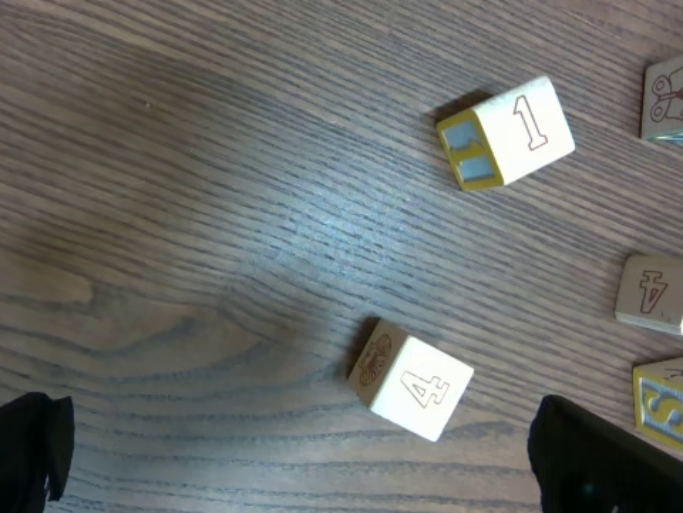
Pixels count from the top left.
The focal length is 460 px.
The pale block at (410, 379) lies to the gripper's right.
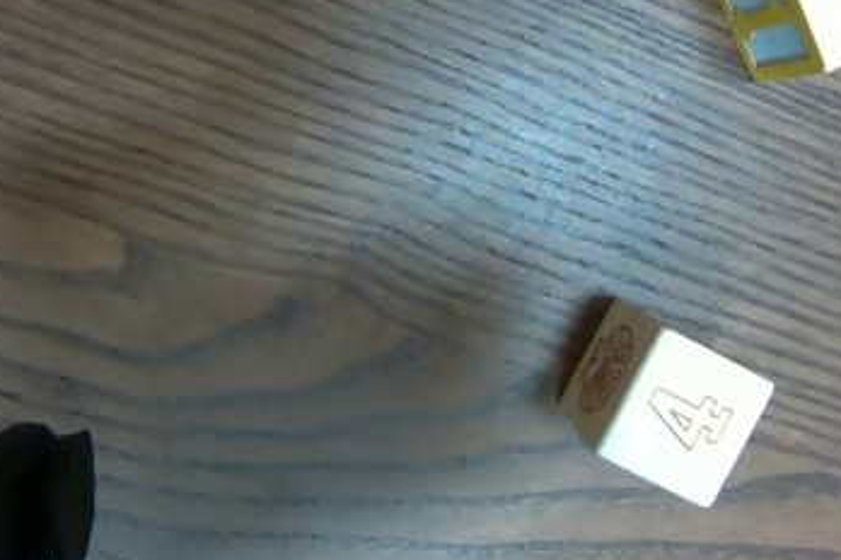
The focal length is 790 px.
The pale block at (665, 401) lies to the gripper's right.
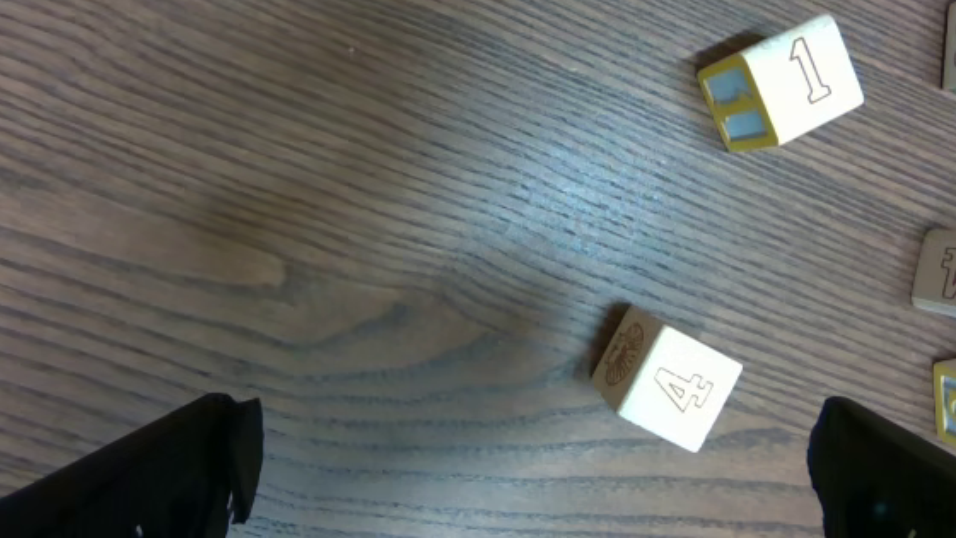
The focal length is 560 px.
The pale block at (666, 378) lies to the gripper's right.
